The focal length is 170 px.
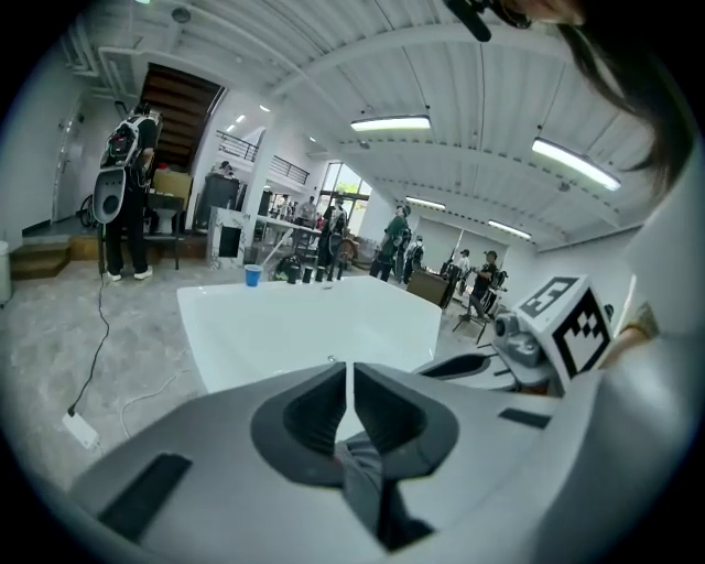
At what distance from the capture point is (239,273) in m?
1.98

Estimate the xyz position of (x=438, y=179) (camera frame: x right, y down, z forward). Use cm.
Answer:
(201.0, -227.8, 310.5)

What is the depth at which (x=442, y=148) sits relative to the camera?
2.03 m

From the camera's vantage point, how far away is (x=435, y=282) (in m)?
1.93

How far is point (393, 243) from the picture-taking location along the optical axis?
8.374 feet

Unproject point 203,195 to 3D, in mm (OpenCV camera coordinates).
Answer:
(-2235, -1308, 1885)

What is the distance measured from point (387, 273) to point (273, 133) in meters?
3.01

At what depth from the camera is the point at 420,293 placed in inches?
80.17

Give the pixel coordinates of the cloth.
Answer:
(364, 486)

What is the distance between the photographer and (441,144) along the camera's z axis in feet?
6.62

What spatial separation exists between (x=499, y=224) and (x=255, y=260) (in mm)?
5305

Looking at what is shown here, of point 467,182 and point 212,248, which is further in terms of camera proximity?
point 467,182

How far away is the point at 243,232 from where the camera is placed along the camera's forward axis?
2.00 m

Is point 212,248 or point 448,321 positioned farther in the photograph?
point 448,321

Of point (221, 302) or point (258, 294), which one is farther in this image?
point (258, 294)

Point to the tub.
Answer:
[318, 314]

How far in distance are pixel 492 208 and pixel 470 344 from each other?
3.24m

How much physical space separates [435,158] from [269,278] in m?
3.50

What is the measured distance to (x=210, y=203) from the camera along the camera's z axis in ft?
6.47
